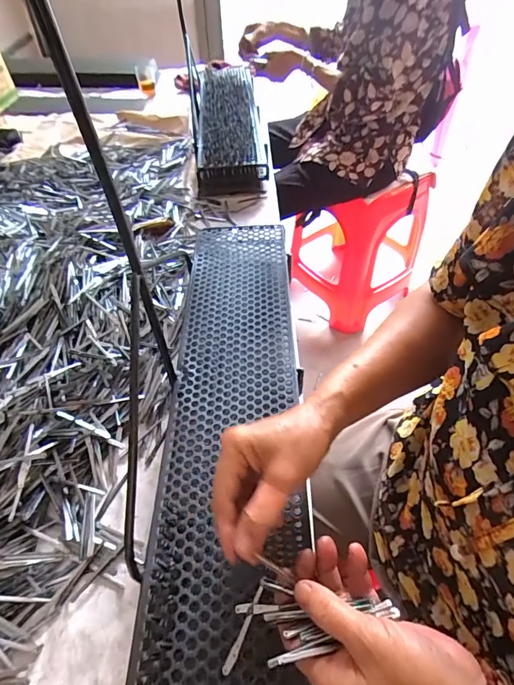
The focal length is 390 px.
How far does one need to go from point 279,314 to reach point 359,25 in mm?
815

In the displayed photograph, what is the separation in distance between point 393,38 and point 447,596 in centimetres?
99.3

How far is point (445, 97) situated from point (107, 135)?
914 mm

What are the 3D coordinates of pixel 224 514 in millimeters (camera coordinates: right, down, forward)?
(-24, 125, 286)

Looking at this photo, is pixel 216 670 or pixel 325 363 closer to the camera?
pixel 216 670

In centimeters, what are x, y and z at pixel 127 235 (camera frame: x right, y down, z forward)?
(-10.6, -8.8, 32.3)

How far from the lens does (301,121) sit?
128.6 cm

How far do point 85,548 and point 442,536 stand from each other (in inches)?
13.26

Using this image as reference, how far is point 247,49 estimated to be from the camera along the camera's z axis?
1134mm

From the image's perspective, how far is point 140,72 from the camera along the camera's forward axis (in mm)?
1313

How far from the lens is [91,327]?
0.547 meters

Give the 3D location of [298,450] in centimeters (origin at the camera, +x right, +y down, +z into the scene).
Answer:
(3.1, 7.9, 29.1)

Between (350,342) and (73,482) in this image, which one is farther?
(350,342)

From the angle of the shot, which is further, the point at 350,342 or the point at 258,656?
the point at 350,342

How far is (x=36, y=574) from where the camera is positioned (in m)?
0.381

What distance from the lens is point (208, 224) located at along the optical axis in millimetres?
804

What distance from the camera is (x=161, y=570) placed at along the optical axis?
33.2 centimetres

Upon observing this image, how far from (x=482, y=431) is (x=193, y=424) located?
0.884ft

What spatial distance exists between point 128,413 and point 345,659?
0.348m

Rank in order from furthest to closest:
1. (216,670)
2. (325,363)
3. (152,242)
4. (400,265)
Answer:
(400,265), (325,363), (152,242), (216,670)

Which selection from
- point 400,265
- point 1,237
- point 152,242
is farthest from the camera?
point 400,265

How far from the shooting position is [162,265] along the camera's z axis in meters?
0.665

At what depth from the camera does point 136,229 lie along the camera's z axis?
29.51 inches
